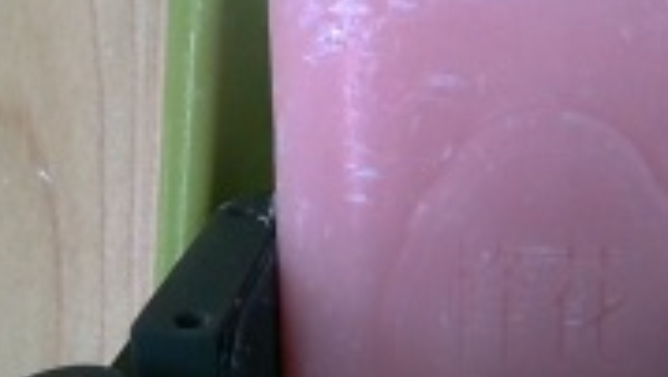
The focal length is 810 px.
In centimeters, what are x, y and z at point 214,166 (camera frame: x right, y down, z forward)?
(-1.6, -0.3, 11.2)

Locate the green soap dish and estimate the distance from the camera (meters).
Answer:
[214,16], 0.110 meters

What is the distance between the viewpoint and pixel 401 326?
74 millimetres

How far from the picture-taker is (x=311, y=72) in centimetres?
7.4

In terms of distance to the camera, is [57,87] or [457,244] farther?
[57,87]

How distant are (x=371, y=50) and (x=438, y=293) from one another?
0.02 meters

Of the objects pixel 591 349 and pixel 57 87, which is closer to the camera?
pixel 591 349

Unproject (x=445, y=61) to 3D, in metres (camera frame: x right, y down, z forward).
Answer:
(0.010, -0.011, 0.070)

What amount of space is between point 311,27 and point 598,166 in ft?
0.09

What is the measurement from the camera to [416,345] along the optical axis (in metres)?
0.07

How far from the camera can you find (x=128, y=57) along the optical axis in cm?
14.1

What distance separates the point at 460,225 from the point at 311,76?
19mm

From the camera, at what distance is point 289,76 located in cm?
7.6

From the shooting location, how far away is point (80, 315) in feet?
0.50

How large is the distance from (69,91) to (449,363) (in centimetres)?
9.5

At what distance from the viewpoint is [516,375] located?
0.238 feet

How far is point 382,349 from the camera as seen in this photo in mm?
75
